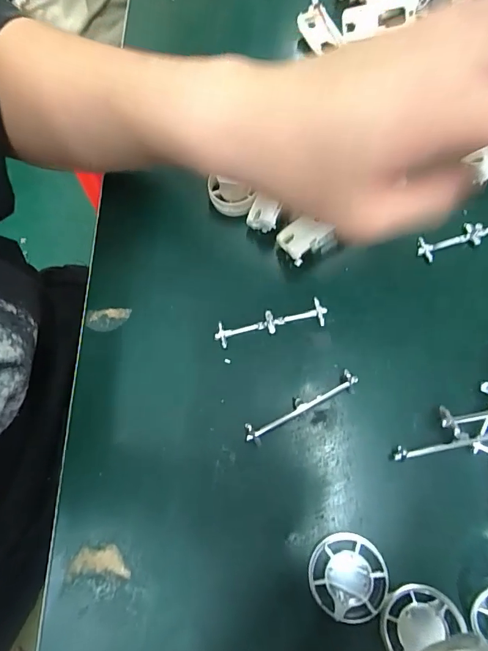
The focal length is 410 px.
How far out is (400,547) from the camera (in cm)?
21.3

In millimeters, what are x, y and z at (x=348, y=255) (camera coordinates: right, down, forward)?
(72, -48, 277)

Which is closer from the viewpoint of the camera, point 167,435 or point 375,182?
point 375,182

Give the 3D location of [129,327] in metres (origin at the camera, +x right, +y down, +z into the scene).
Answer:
(-0.077, 0.001, 0.274)

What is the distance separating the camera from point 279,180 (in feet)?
0.581

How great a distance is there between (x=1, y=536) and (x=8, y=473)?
0.146ft

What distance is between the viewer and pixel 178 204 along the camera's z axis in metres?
0.303

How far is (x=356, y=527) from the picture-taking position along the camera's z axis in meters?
0.220

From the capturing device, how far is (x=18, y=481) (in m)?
0.312

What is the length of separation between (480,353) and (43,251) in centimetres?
45.2

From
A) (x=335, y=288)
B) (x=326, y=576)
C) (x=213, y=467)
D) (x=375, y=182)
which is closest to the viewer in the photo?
(x=375, y=182)

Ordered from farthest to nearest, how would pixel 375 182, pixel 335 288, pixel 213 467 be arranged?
pixel 335 288
pixel 213 467
pixel 375 182

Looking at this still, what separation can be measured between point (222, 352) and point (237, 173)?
11.4cm

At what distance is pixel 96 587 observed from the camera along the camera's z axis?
22.6cm

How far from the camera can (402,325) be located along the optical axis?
0.252 metres

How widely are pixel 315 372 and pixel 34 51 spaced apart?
0.832 ft

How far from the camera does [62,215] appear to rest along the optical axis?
1.528 ft

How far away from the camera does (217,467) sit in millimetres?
239

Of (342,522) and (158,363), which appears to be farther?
(158,363)

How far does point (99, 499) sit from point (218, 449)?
0.248 feet

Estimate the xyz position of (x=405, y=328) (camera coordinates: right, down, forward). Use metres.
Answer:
(0.100, 0.002, 0.251)

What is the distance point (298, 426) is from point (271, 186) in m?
0.136

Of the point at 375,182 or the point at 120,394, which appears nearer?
the point at 375,182
